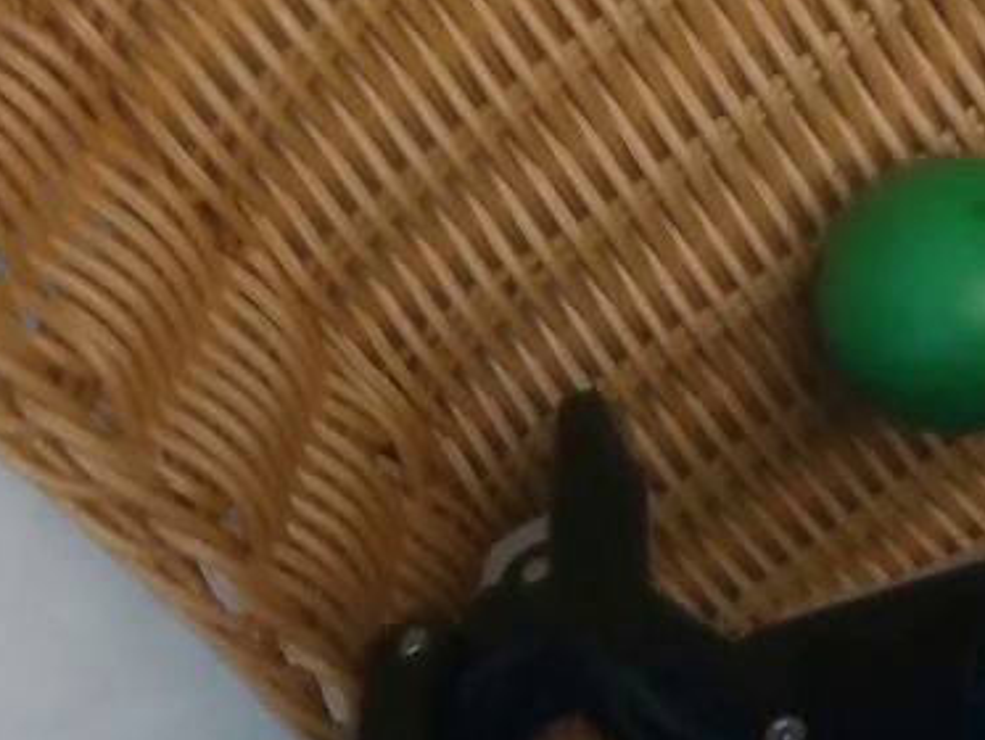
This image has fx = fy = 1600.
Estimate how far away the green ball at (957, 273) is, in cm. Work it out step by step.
Real span ≈ 4.3 cm
Endpoints: (957, 159), (957, 432)
Span in the image = 432 - 159 = 273 px
Depth = focal length · real span / span in the image = 1600 · 4.3 / 273 = 25.2 cm
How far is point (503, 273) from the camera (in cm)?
27.1
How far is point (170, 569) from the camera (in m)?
0.232
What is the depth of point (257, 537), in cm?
24.2
